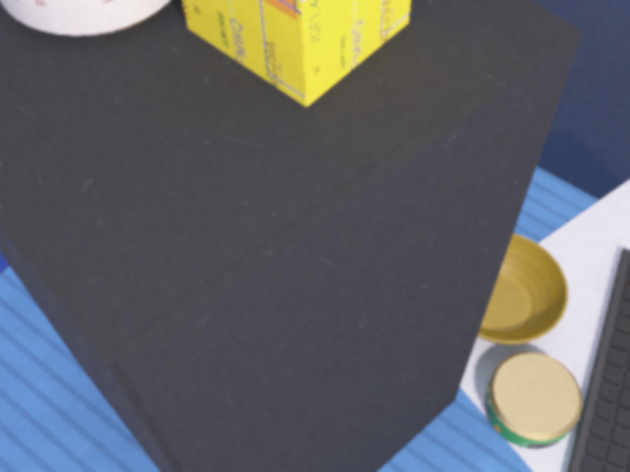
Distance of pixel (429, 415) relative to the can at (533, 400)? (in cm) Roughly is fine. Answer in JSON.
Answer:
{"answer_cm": 10}
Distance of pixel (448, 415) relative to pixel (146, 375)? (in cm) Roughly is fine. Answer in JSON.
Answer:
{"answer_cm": 49}
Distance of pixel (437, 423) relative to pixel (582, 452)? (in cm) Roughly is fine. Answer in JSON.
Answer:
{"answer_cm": 13}
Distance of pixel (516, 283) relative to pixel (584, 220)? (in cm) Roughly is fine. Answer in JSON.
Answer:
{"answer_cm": 12}
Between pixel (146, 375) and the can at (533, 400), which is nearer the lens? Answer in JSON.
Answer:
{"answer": "pixel (146, 375)"}
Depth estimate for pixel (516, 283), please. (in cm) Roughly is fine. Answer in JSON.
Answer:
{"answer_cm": 78}
